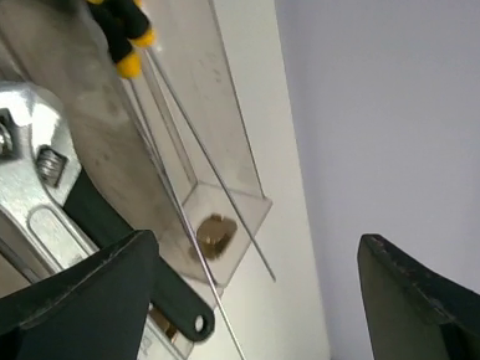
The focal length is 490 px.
Operator: how far forward along the tool axis is the adjustable wrench at (1, 147) relative to the finger tips
Robot: ~2.1 inches.
Operator: left/right distance from the fingertips to the adjustable wrench at (1, 147)
Robot: 4.2 inches left.
